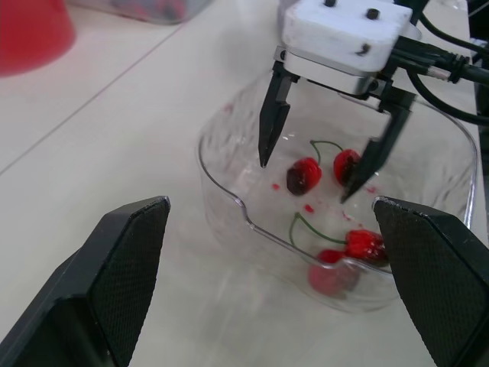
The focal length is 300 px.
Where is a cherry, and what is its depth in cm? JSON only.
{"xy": [304, 175], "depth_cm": 23.5}
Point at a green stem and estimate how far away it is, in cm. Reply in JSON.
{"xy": [298, 217], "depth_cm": 23.5}
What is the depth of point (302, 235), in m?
0.225
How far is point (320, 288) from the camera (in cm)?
19.6
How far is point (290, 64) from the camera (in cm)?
13.3
